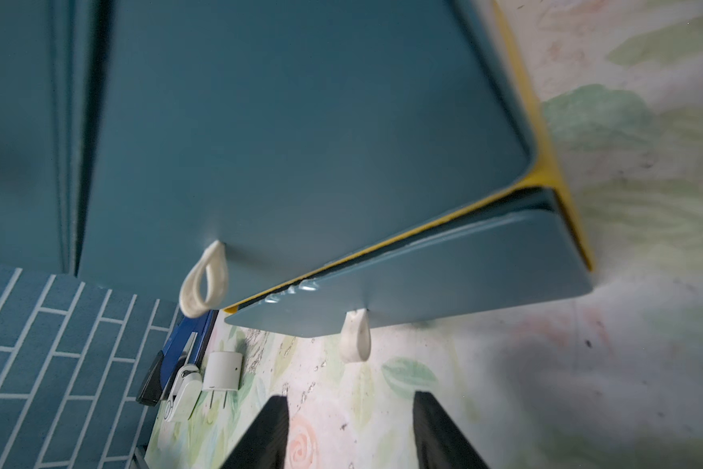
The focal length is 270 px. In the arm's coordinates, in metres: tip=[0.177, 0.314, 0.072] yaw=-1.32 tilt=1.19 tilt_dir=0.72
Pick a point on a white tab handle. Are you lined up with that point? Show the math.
White tab handle: at (204, 279)
Spot straight below the gripper: (442, 406)
Gap right in the image ≈ -0.010 m
Gap up in the image ≈ 0.031 m
Image right, in the arm's axes = (cos(yaw), sin(yaw)) = (cos(-1.32), sin(-1.32)) = (0.248, -0.969)
Image up, in the arm's axes = (-sin(yaw), cos(yaw)) = (0.969, 0.248)
Move = gap right × image right + gap up × image up = -0.010 × (0.248, -0.969) + 0.031 × (0.969, 0.248) = (0.028, 0.017) m
Target = tip + move = (0.177, 0.314) + (0.028, 0.017) = (0.205, 0.331) m
Length of the move = √(0.028² + 0.017²) = 0.033 m
Lined up (within 0.02 m)? 0.033 ≥ 0.02, so no
